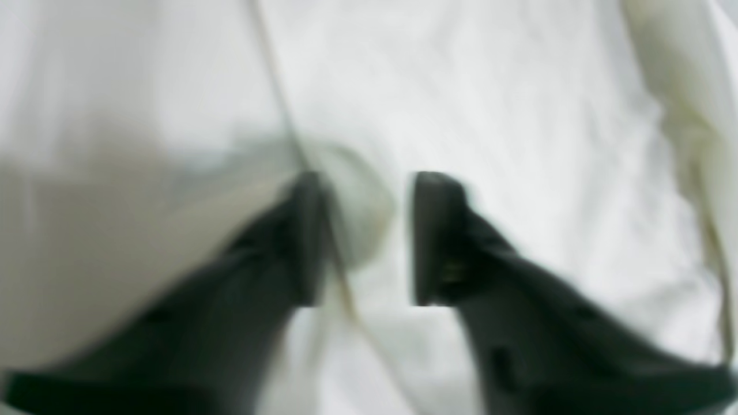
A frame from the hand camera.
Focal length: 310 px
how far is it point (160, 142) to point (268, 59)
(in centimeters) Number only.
6
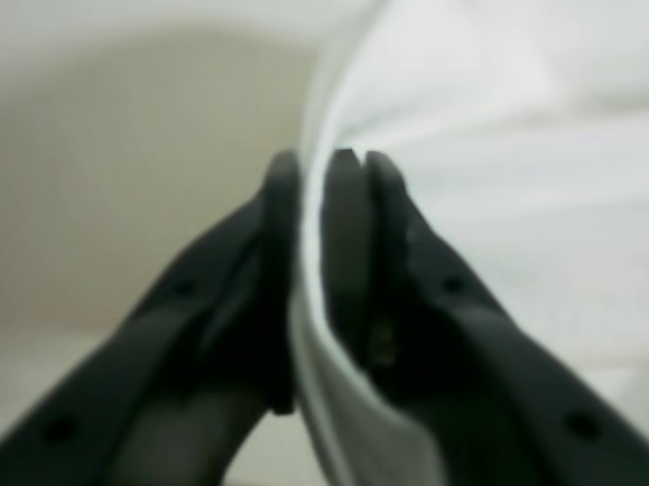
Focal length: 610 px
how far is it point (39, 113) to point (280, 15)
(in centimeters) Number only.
10
